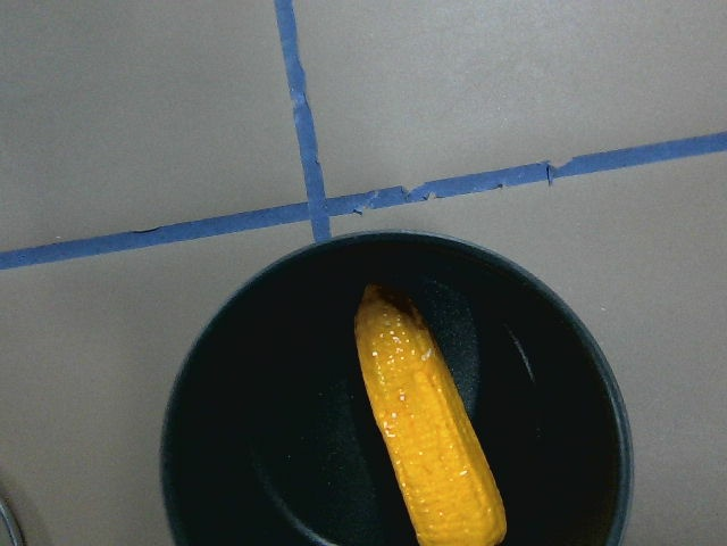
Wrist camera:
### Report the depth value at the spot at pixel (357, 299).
It's 27.6 centimeters away.

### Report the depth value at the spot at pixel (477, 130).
It's 28.5 centimeters away.

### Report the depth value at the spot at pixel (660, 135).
It's 28.0 centimeters away.

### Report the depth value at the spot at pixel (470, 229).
It's 28.3 centimeters away.

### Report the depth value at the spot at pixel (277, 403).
It's 27.8 centimeters away.

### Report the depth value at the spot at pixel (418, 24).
It's 28.9 centimeters away.

